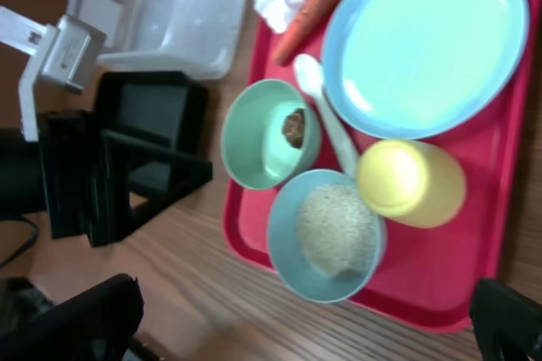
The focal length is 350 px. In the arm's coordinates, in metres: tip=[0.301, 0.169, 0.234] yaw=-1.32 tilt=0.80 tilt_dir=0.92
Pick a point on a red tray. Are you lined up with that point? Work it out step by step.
Red tray: pixel (435, 261)
Spot straight below the gripper: (460, 248)
Gap right in the image ≈ -0.020 m
Gap up in the image ≈ -0.011 m
Image right, in the arm's axes = (cos(yaw), sin(yaw)) = (cos(-1.32), sin(-1.32)) = (0.248, -0.969)
Image up, in the arm's axes = (-sin(yaw), cos(yaw)) = (0.969, 0.248)
Move = gap right × image right + gap up × image up = -0.020 × (0.248, -0.969) + (-0.011) × (0.969, 0.248) = (-0.016, 0.017) m
Target = tip + move = (0.301, 0.169) + (-0.016, 0.017) = (0.285, 0.186) m
Length of the move = √((-0.016)² + 0.017²) = 0.023 m
Lined up (within 0.02 m)? 0.023 ≥ 0.02, so no
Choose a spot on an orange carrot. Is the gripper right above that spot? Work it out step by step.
Orange carrot: pixel (320, 1)
Spot straight below the gripper: (460, 248)
Gap right in the image ≈ -0.118 m
Gap up in the image ≈ 0.255 m
Image right, in the arm's axes = (cos(yaw), sin(yaw)) = (cos(-1.32), sin(-1.32)) = (0.248, -0.969)
Image up, in the arm's axes = (-sin(yaw), cos(yaw)) = (0.969, 0.248)
Move = gap right × image right + gap up × image up = -0.118 × (0.248, -0.969) + 0.255 × (0.969, 0.248) = (0.218, 0.178) m
Target = tip + move = (0.301, 0.169) + (0.218, 0.178) = (0.519, 0.347) m
Length of the move = √(0.218² + 0.178²) = 0.281 m
Lined up (within 0.02 m)? 0.281 ≥ 0.02, so no
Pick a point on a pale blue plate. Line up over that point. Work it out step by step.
Pale blue plate: pixel (429, 25)
Spot straight below the gripper: (460, 248)
Gap right in the image ≈ -0.013 m
Gap up in the image ≈ 0.206 m
Image right, in the arm's axes = (cos(yaw), sin(yaw)) = (cos(-1.32), sin(-1.32)) = (0.248, -0.969)
Image up, in the arm's axes = (-sin(yaw), cos(yaw)) = (0.969, 0.248)
Move = gap right × image right + gap up × image up = -0.013 × (0.248, -0.969) + 0.206 × (0.969, 0.248) = (0.196, 0.064) m
Target = tip + move = (0.301, 0.169) + (0.196, 0.064) = (0.497, 0.233) m
Length of the move = √(0.196² + 0.064²) = 0.206 m
Lined up before moving (within 0.02 m)? 0.206 ≥ 0.02, so no
